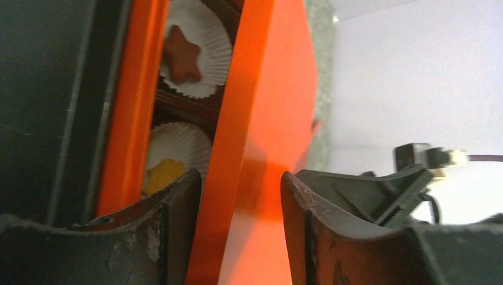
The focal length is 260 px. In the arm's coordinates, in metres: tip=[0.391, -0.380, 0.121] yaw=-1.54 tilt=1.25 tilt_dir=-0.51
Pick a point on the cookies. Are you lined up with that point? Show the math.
Cookies: pixel (162, 174)
Spot straight below the gripper: (240, 174)
Gap right in the picture ≈ 0.012 m, ignoring height (the point only appears left of the landing spot because of the viewpoint)
Gap up in the picture ≈ -0.004 m
Picture right, in the arm's axes = (cos(yaw), sin(yaw)) = (cos(-1.54), sin(-1.54)) = (0.031, -1.000)
Picture up, in the arm's axes = (-sin(yaw), cos(yaw)) = (1.000, 0.031)
Move = gap right × picture right + gap up × picture up = 0.012 × (0.031, -1.000) + (-0.004) × (1.000, 0.031) = (-0.004, -0.012) m
New position = tip + move = (0.391, -0.380) + (-0.004, -0.012) = (0.387, -0.392) m
Distance to move = √((-0.004)² + (-0.012)²) = 0.013 m
Lined up (within 0.02 m)? 0.013 < 0.02, so yes
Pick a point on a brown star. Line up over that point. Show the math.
Brown star: pixel (181, 58)
Spot straight below the gripper: (240, 174)
Gap right in the picture ≈ 0.022 m, ignoring height (the point only appears left of the landing spot because of the viewpoint)
Gap up in the picture ≈ 0.094 m
Picture right, in the arm's axes = (cos(yaw), sin(yaw)) = (cos(-1.54), sin(-1.54)) = (0.031, -1.000)
Picture up, in the arm's axes = (-sin(yaw), cos(yaw)) = (1.000, 0.031)
Move = gap right × picture right + gap up × picture up = 0.022 × (0.031, -1.000) + 0.094 × (1.000, 0.031) = (0.095, -0.019) m
New position = tip + move = (0.391, -0.380) + (0.095, -0.019) = (0.486, -0.399) m
Distance to move = √(0.095² + (-0.019)²) = 0.097 m
Lined up before moving (within 0.02 m)? 0.097 ≥ 0.02, so no
